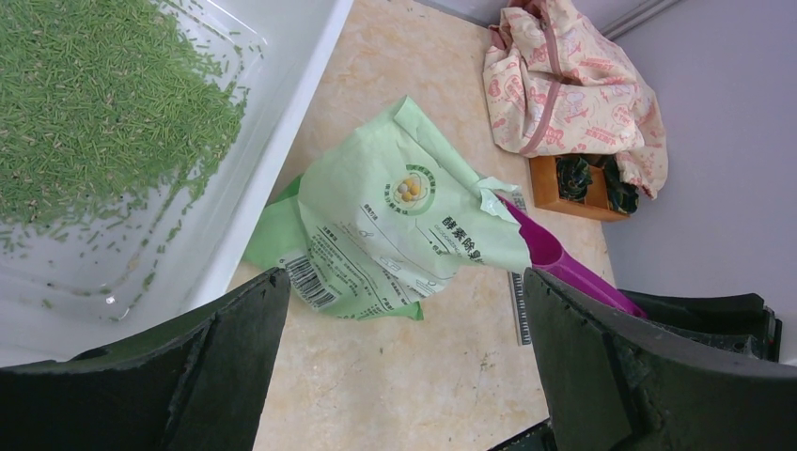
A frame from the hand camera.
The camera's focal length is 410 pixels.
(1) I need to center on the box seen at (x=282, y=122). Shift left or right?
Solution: left
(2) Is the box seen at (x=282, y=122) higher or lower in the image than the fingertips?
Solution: higher
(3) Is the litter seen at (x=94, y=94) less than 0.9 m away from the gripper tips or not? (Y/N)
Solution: Y
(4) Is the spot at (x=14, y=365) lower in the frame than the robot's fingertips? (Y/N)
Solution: Y
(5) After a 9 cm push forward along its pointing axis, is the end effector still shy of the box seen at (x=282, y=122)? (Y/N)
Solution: Y
